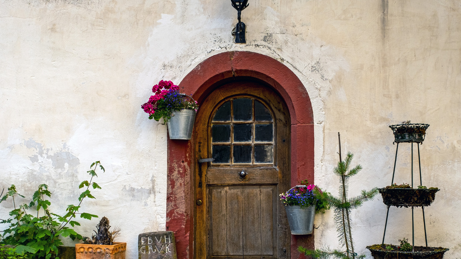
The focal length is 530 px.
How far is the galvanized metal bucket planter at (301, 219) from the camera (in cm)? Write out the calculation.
Opposite edges: (284, 207), (315, 207)
Physical span: about 29.9 cm
Span in pixels = 315 - 284 = 31 px
Distance from the camera = focal length * physical span / span in pixels = 530 * 29.9 / 31 = 511.2 cm
